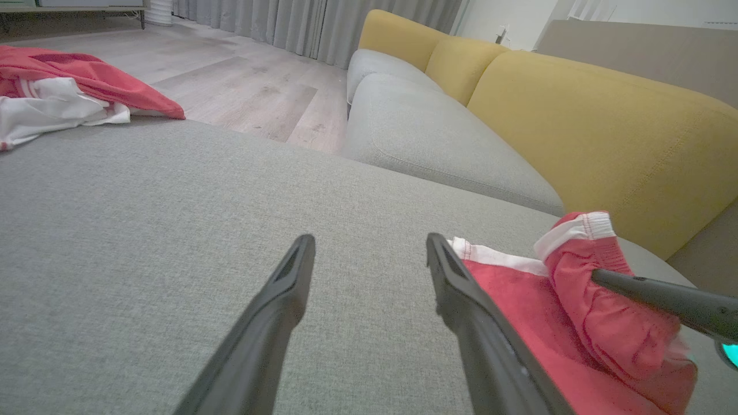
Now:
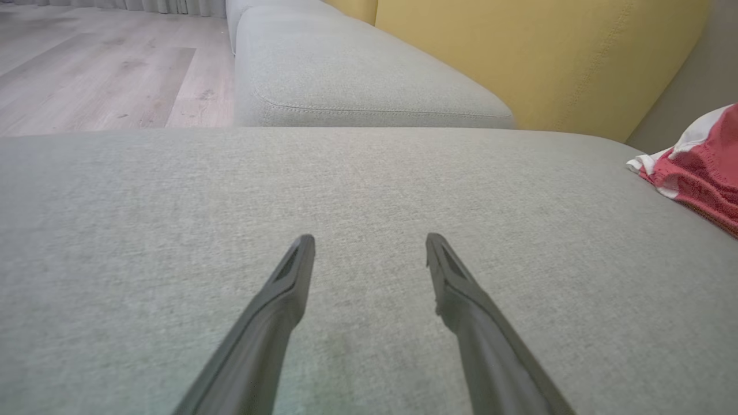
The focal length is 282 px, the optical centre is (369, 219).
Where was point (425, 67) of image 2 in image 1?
[498, 152]
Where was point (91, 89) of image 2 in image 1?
[239, 101]
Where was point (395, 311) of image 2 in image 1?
hidden
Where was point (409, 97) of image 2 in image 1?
[478, 171]
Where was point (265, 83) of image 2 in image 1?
[380, 137]
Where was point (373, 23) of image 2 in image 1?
[466, 104]
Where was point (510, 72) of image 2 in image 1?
[570, 172]
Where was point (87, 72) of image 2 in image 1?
[238, 88]
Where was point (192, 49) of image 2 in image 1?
[315, 89]
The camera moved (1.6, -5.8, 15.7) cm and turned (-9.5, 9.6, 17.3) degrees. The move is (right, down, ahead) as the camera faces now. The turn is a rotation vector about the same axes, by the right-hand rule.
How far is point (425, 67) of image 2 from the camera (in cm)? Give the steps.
Match in image 1: (498, 152)
Lens distortion: small
Without the rotation = (498, 152) rotated by (9.5, -9.6, -17.3) degrees = (419, 76)
Parallax in y = 76 - 67 = 9 px, too small to triangulate
Depth ≈ 62.3 cm
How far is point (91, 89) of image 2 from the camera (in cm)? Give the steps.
Match in image 1: (239, 101)
Lens distortion: too large to triangulate
Depth ≈ 109.2 cm
